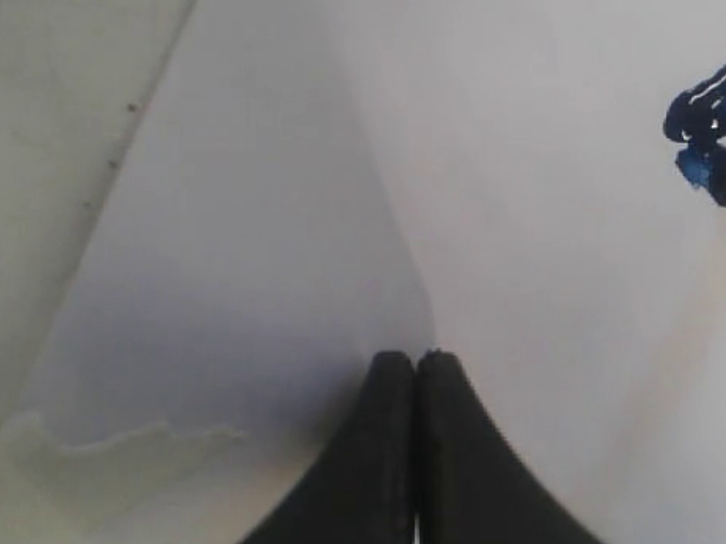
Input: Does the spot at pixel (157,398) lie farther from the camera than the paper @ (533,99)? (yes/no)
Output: No
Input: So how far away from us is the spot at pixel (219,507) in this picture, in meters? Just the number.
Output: 0.119
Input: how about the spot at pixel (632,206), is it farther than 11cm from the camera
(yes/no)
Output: Yes
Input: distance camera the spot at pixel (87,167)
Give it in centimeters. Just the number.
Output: 9.8
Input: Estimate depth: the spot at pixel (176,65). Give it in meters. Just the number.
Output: 0.100
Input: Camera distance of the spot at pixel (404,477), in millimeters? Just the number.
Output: 88
